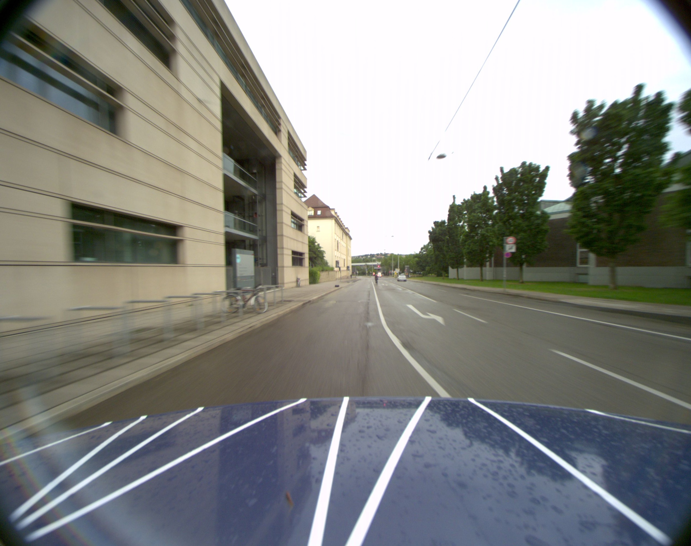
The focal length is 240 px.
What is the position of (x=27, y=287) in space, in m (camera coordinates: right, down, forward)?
(-7.74, 0.28, 5.88)

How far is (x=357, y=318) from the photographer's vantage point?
8.98 metres

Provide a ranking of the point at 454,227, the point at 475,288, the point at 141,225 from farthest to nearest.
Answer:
1. the point at 454,227
2. the point at 475,288
3. the point at 141,225

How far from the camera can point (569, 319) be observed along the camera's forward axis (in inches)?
351

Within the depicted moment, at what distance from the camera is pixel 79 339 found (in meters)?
5.90

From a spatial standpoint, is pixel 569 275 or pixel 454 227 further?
pixel 454 227

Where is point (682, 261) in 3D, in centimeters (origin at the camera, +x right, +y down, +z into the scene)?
(2683, -115, 1939)

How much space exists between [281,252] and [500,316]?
18.9 metres

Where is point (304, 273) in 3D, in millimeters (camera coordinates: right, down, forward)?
(-5259, -295, 30128)

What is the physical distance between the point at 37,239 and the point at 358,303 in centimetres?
1127

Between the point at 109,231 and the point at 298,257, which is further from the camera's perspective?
the point at 298,257

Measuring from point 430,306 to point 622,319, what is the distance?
6766 millimetres

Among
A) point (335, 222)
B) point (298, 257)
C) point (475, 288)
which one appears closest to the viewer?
point (475, 288)

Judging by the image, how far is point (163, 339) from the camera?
17.7 feet

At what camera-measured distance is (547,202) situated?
36900 mm

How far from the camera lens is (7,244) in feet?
18.2

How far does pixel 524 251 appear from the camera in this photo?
27.1 meters

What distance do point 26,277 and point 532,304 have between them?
19457 mm

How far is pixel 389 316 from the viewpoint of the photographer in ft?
30.7

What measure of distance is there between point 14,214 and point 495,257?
1970 inches

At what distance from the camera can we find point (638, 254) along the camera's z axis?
69.4ft

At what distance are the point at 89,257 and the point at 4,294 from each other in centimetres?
422

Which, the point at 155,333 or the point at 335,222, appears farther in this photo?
the point at 335,222
